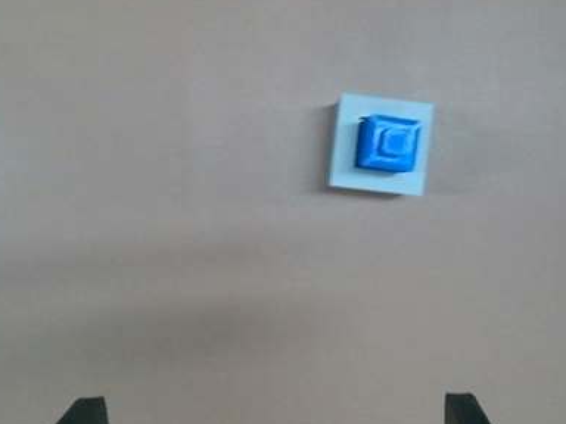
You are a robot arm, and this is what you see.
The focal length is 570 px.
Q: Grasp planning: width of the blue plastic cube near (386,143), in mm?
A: 56 millimeters
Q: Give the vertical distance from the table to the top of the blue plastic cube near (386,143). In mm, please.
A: 93 millimeters
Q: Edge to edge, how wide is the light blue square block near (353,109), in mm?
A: 92 millimeters
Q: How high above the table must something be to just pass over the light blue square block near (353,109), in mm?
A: 77 millimeters
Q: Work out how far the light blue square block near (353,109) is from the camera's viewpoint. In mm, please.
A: 558 millimeters
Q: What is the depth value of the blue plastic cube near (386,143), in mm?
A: 540 millimeters
